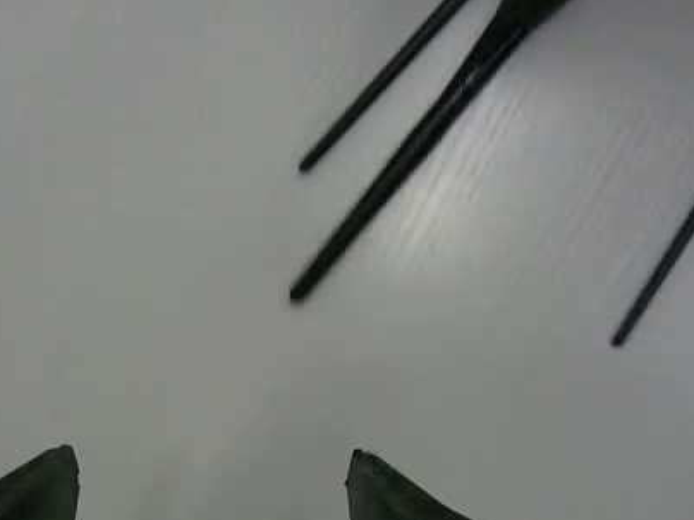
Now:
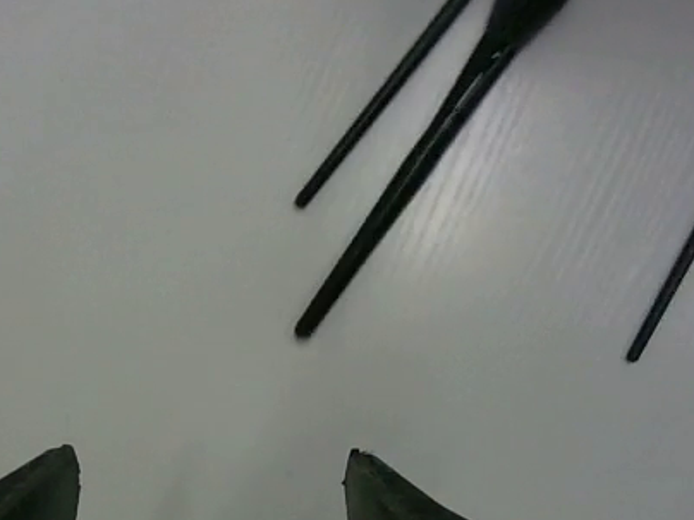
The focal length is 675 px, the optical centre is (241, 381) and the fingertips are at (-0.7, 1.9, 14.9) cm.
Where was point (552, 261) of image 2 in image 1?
[547, 243]
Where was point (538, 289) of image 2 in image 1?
[532, 270]
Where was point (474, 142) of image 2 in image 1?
[479, 120]
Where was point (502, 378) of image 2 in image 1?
[491, 359]
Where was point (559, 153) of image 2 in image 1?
[561, 137]
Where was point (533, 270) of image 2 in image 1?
[528, 251]
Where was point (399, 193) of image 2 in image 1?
[404, 162]
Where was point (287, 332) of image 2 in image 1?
[282, 295]
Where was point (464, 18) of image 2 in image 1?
out of view
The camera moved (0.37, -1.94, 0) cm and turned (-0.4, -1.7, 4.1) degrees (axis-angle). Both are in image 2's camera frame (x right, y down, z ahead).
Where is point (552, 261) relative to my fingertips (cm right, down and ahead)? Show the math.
Match in image 1: (547, 243)
Lens distortion: small
With the camera's turn undone = (547, 243) rotated by (0.4, 1.7, -4.1) degrees = (561, 214)
Disparity in y = 214 - 261 = -47 px
Pixels from centre = 214 - 381 = -167 px
Depth = (focal length * move down - pixels from centre * move ahead) / disparity = (675 * (-1.94) - (-167) * 0) / (-47) = (-1309.5 - 0) / (-47) = -1309.5 / (-47) = 27.9 cm
Right of the camera = (x - centre x) * depth / focal length = (552 - 241) * 27.9 / 675 = 12.9 cm
Down from the camera = (y - centre y) * depth / focal length = (261 - 381) * 27.9 / 675 = -5.0 cm
Offset = (right, down, depth) - fingertips = (12.9, -5.0, 27.9) - (-0.7, 1.9, 14.9) = (13.6, -6.9, 13.0) cm
If I closed now, would that point be between the fingertips? no
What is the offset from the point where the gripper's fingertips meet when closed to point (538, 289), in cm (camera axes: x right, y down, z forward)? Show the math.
Match in image 1: (532, 270)
Lens distortion: small
With the camera's turn undone = (532, 270) rotated by (0.4, 1.7, -4.1) degrees = (547, 242)
Disparity in y = 242 - 289 = -47 px
Pixels from centre = 242 - 381 = -139 px
Depth = (focal length * move down - pixels from centre * move ahead) / disparity = (675 * (-1.94) - (-139) * 0) / (-47) = (-1309.5 - 0) / (-47) = -1309.5 / (-47) = 27.9 cm
Right of the camera: about 12.4 cm
Down from the camera: about -3.9 cm
Offset = (right, down, depth) - fingertips = (12.4, -3.9, 27.9) - (-0.7, 1.9, 14.9) = (13.1, -5.8, 13.0) cm
If I closed now, would that point be between the fingertips? no
